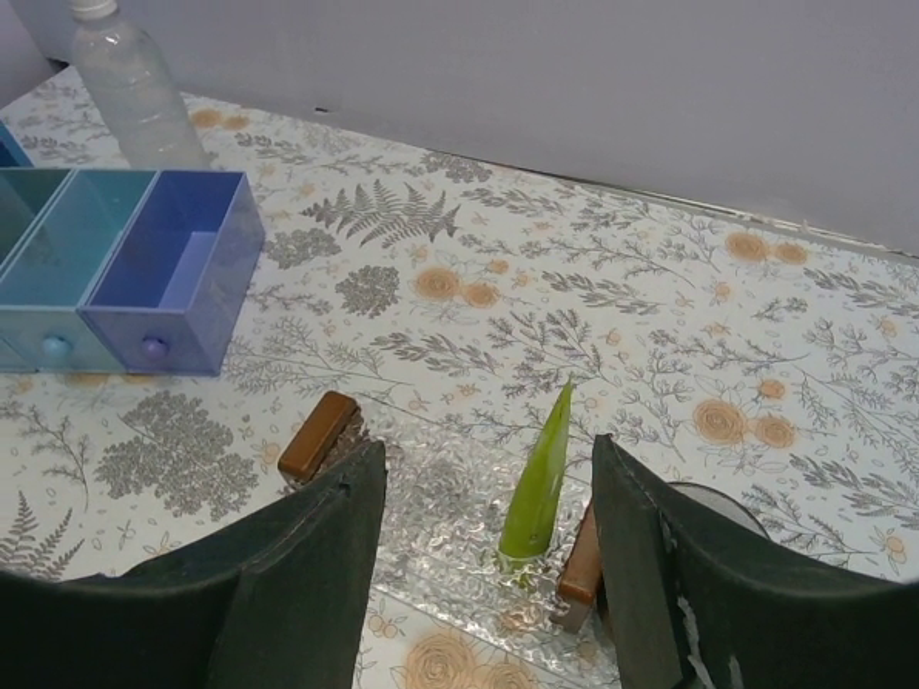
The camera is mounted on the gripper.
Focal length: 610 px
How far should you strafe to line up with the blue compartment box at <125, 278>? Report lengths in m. Probably 0.285 m left.
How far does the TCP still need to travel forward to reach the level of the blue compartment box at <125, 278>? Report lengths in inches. Still 10.8 in.
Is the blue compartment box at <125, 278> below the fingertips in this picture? No.
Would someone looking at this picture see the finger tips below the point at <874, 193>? Yes.
